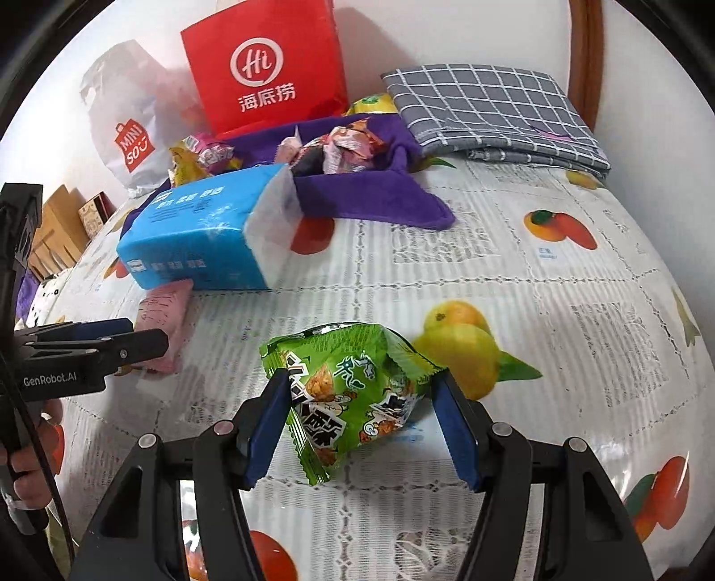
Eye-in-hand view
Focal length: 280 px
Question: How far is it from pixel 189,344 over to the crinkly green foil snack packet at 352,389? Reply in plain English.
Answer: roughly 133 mm

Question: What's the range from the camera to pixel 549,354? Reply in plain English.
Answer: Estimated at 133 mm.

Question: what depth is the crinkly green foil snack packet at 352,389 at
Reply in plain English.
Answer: It's roughly 101 mm from the lens.

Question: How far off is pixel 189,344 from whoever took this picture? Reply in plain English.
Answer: That's 164 mm.

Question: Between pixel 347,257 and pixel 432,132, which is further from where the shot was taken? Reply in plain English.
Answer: I think pixel 432,132.

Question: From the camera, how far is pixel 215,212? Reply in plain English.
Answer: Depth: 154 mm.

